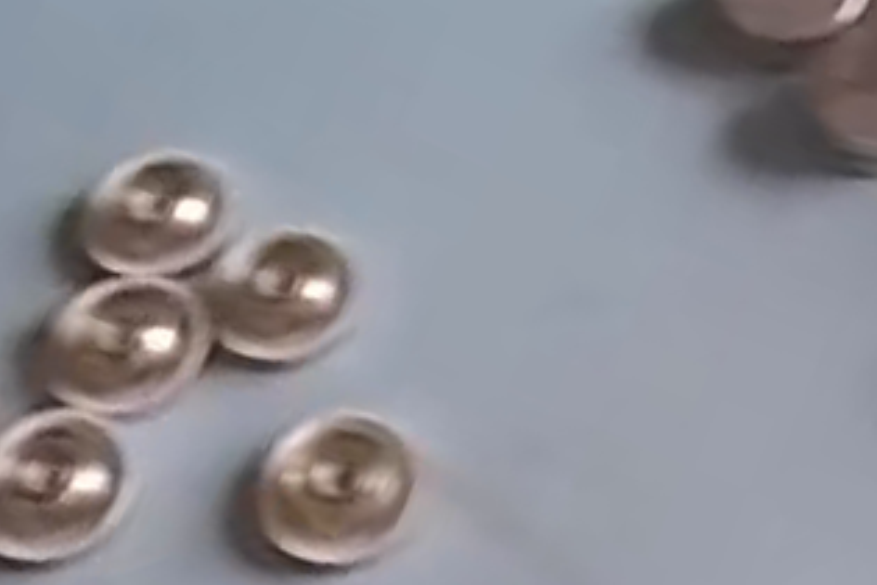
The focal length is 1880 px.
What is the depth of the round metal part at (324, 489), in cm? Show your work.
Opposite edges: (250, 488), (416, 487)
True span ≈ 3.4 cm
Span in the image = √((416 - 250)² + (488 - 487)²) = 166 px
Depth = focal length × true span / span in the image = 1880 × 3.4 / 166 = 38.5 cm
